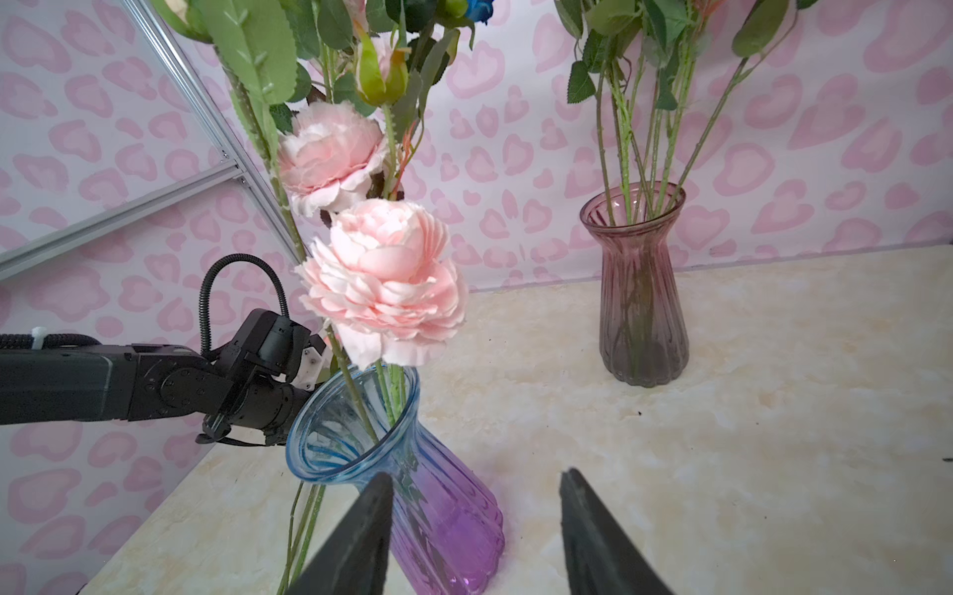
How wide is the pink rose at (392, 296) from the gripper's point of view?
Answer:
6.4 centimetres
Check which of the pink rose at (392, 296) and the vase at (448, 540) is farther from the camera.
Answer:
the vase
